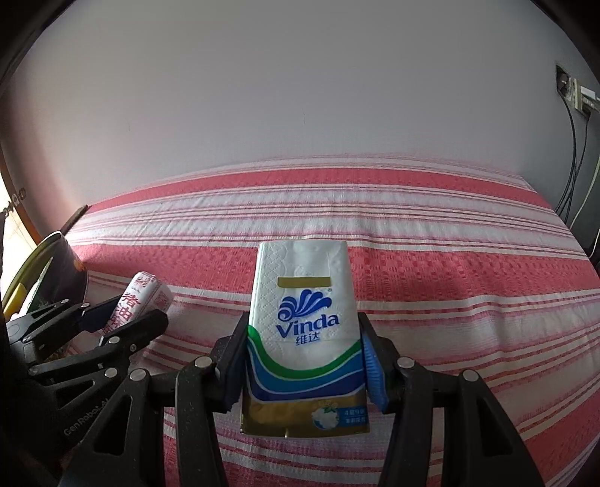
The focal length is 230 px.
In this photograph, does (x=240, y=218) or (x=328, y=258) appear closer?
(x=328, y=258)

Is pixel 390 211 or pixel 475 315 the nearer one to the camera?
pixel 475 315

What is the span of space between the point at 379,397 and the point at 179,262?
0.215 meters

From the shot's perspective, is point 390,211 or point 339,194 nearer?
point 390,211

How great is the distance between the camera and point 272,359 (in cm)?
8.9

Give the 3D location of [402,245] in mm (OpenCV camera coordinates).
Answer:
(90, -11, 193)

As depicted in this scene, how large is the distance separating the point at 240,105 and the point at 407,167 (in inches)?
11.01

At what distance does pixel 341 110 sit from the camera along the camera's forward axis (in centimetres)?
29.7

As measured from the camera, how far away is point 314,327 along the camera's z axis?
0.097 metres

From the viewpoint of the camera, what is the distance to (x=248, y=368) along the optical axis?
87 mm

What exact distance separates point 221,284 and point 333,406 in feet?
0.460

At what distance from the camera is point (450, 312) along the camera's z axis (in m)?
0.140

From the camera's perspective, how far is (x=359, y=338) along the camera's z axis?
0.309 ft

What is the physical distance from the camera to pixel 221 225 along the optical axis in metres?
0.247

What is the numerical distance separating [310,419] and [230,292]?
0.126 meters

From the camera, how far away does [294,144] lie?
1.136 ft

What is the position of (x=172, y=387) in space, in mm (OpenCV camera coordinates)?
(-46, 46, 63)
